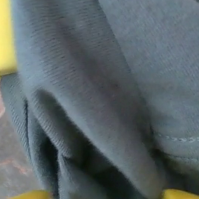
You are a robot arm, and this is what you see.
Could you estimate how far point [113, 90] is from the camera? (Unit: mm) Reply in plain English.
Roughly 79 mm from the viewpoint.
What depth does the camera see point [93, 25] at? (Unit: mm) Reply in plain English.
Depth: 75 mm.
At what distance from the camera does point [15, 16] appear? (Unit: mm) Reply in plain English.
Looks like 67 mm.
